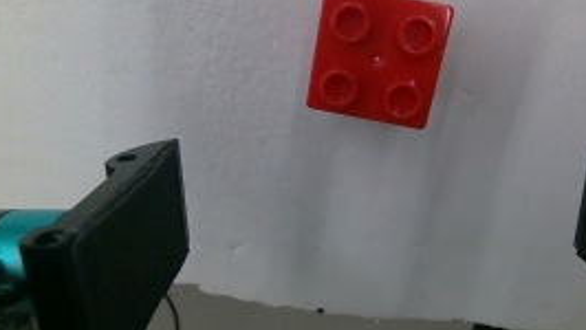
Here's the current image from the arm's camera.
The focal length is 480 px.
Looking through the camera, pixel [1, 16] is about 16.2 centimeters away.
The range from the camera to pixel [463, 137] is 14.5 centimeters.
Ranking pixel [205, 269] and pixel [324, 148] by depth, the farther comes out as pixel [205, 269].
